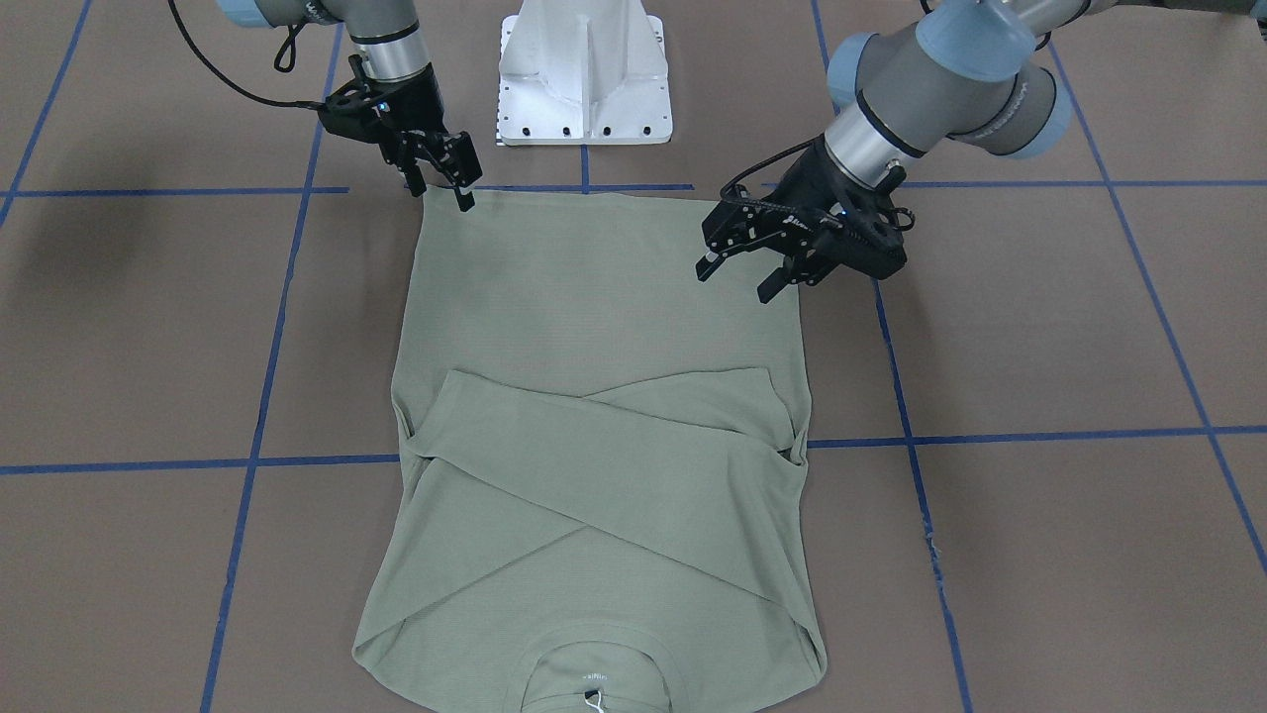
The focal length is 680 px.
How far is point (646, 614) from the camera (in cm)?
75.5
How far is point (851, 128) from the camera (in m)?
0.553
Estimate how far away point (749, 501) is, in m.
0.800
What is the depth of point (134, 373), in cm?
84.9
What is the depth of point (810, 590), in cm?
77.2
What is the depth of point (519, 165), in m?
1.013
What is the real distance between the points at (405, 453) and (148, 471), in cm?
29.9
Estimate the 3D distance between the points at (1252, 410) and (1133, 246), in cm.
27.0
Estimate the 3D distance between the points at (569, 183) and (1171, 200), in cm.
91.4
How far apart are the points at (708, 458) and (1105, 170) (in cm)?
80.2
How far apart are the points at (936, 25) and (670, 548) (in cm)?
56.9
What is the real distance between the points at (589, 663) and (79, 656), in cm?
53.6
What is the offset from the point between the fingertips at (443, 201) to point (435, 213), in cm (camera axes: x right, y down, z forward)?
-3.0, 0.2, 6.1
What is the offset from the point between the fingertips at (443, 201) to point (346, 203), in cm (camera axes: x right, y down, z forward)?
-15.6, -1.3, 6.8
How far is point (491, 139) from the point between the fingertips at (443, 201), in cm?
18.0
